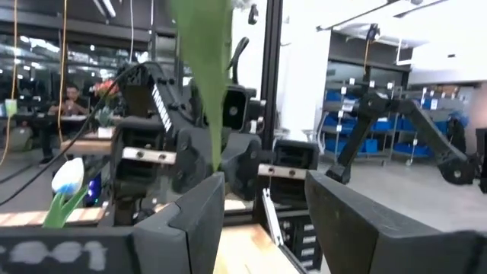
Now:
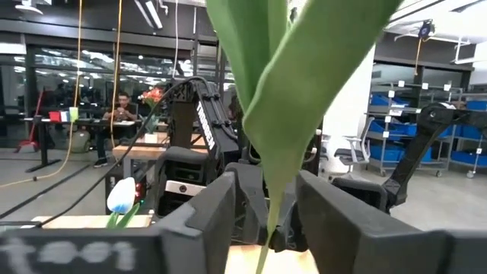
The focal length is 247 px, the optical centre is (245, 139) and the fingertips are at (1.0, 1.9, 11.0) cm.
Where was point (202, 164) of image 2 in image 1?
[158, 131]
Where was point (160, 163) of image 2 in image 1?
[117, 132]
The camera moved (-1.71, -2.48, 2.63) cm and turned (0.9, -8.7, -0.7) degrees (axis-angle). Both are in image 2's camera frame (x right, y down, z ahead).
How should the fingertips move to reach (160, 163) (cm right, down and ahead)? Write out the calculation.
In image 1: (117, 132)
Lens distortion: small
With the camera's turn undone = (117, 132) rotated by (-0.9, 8.7, 0.7) degrees = (162, 135)
Parallax in y = 135 - 163 = -28 px
Pixels from centre = 135 - 139 = -4 px
Depth = (focal length × move down - pixels from centre × move ahead) / parallax = (247 × (-2.48) - (-4) × 2.63) / (-28) = (-612.56 - (-10.52)) / (-28) = -602.04 / (-28) = 21.5 cm
Right of the camera = (x - centre x) × depth / focal length = (160 - 245) × 21.5 / 247 = -7.4 cm
Down from the camera = (y - centre y) × depth / focal length = (163 - 139) × 21.5 / 247 = 2.1 cm
Offset = (right, down, depth) - fingertips = (-7.4, 2.1, 21.5) - (1.0, 1.9, 11.0) = (-8.4, 0.2, 10.5) cm
Would the fingertips close on that exact spot? no
